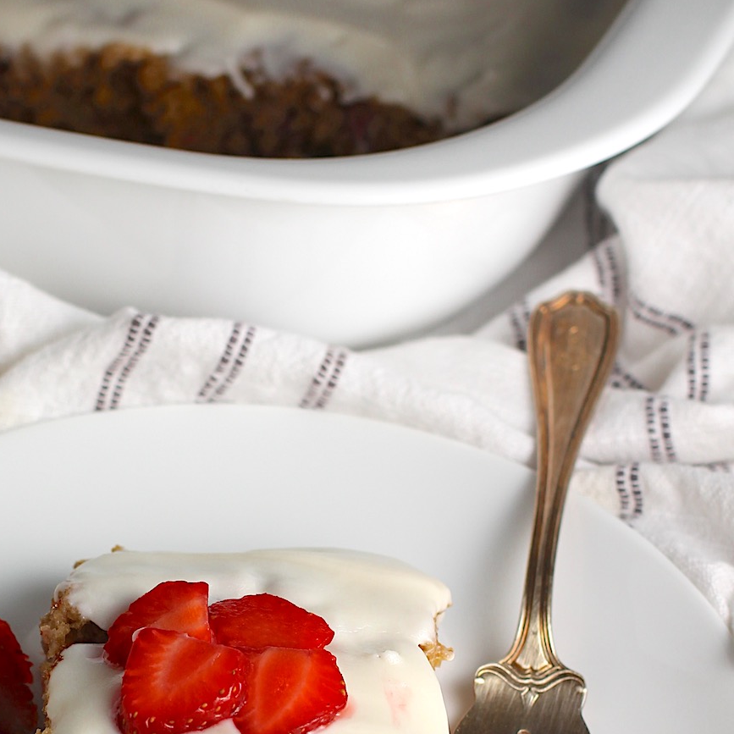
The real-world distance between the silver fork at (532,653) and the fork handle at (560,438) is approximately 6 centimetres.
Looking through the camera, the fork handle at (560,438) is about 52 centimetres away.
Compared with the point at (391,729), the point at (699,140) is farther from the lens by 17 centimetres.
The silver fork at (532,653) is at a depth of 47 centimetres.
